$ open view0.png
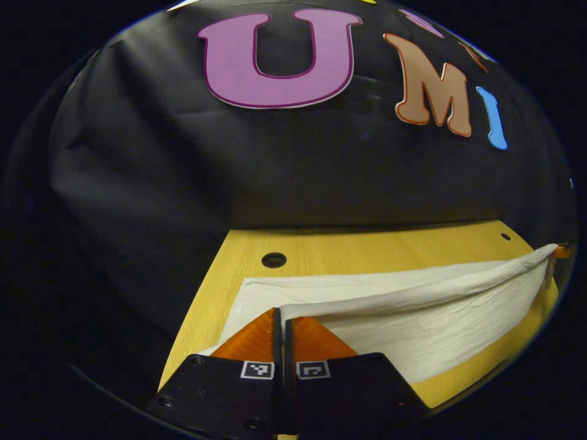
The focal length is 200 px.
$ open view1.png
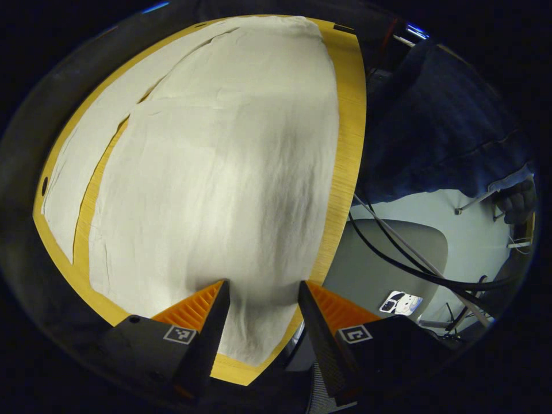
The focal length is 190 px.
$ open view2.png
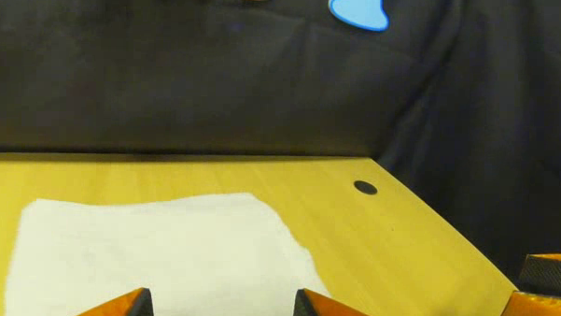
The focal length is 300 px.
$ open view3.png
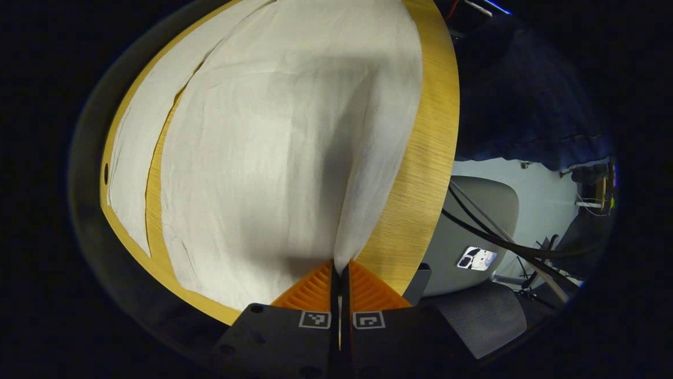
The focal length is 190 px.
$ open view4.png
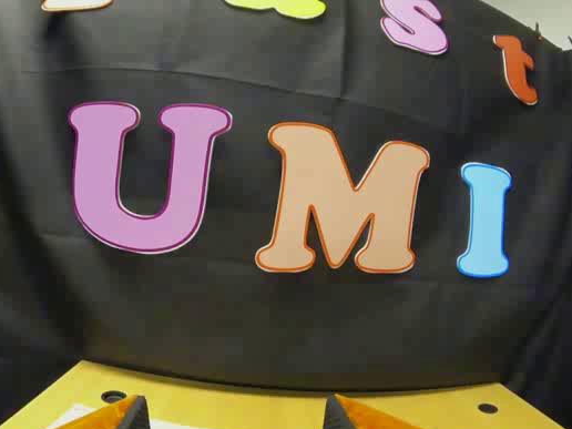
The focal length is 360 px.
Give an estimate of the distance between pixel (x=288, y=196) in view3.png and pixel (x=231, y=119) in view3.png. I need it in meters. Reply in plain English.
Around 0.089 m.
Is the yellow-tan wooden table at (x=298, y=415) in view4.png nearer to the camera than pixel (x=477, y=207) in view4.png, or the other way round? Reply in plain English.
The nearer one is the yellow-tan wooden table at (x=298, y=415) in view4.png.
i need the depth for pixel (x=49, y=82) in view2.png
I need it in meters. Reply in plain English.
Somewhere near 0.314 m.
